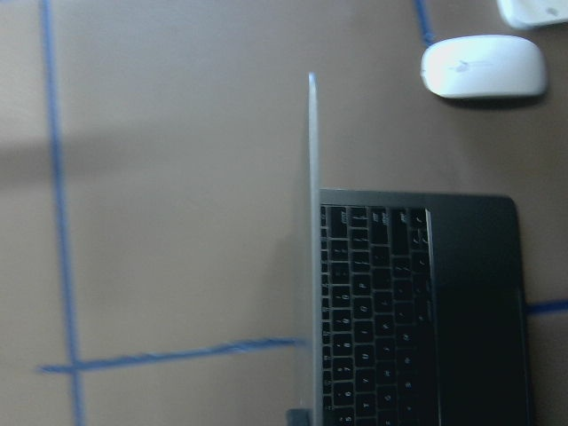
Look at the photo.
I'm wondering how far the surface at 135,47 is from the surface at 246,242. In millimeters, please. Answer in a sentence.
The Euclidean distance from the surface at 246,242 to the surface at 135,47 measures 242 millimeters.
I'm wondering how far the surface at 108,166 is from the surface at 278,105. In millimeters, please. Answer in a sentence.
The Euclidean distance from the surface at 278,105 to the surface at 108,166 measures 186 millimeters.
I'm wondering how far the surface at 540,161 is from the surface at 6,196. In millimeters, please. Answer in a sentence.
The Euclidean distance from the surface at 6,196 to the surface at 540,161 measures 537 millimeters.
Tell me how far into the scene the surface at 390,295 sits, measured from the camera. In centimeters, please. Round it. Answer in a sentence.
The surface at 390,295 sits 37 centimeters from the camera.
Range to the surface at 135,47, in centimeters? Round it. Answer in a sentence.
From the lens, the surface at 135,47 is about 44 centimeters away.
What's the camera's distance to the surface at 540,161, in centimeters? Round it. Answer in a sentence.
The range from the camera to the surface at 540,161 is 40 centimeters.
